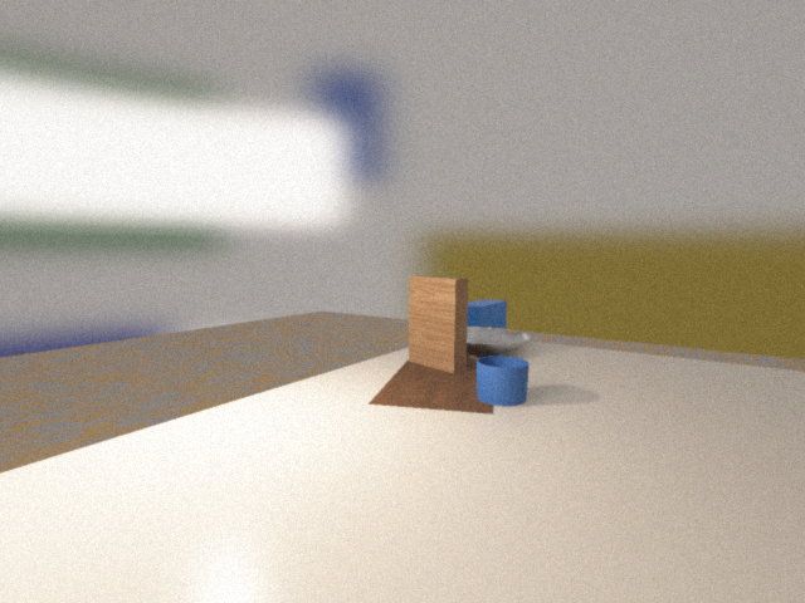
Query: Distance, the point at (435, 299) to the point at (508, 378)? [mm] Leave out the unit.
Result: 306
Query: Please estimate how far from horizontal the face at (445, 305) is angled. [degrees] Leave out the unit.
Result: 90
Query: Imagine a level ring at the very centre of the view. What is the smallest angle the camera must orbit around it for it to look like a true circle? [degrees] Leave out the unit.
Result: 84
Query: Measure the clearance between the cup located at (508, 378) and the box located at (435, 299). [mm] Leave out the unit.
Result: 138
